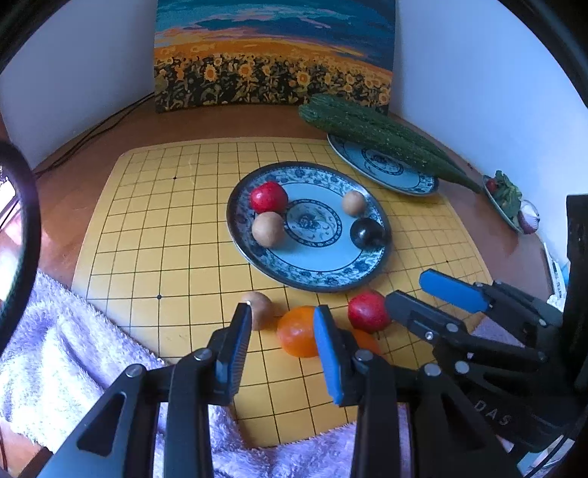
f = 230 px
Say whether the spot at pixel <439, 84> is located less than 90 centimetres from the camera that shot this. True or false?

true

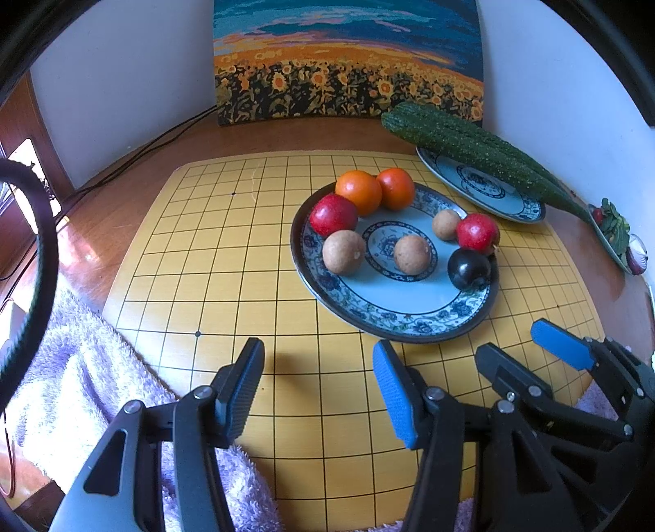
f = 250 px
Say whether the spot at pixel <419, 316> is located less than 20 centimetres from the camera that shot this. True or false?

true

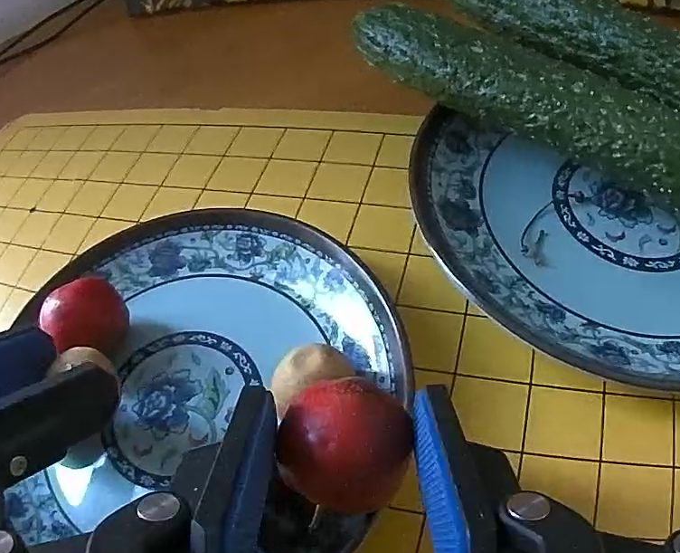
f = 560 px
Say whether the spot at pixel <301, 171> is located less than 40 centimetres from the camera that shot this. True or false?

true

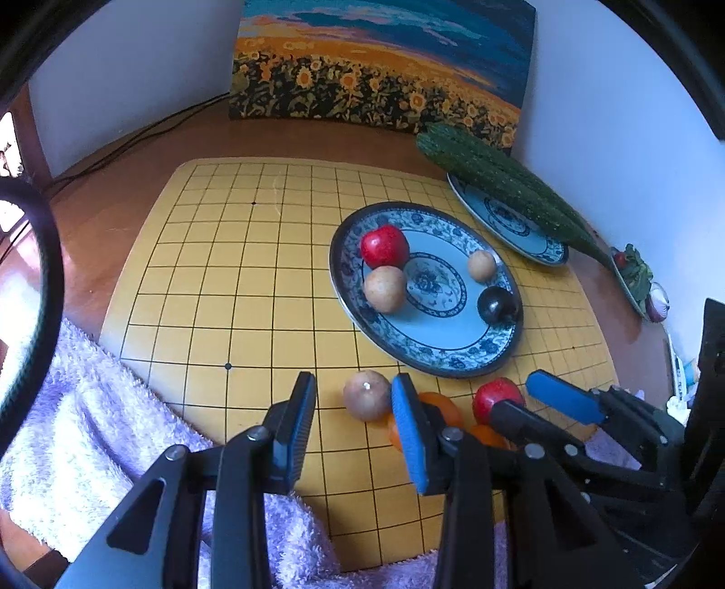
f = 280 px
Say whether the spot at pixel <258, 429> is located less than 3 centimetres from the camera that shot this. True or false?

false

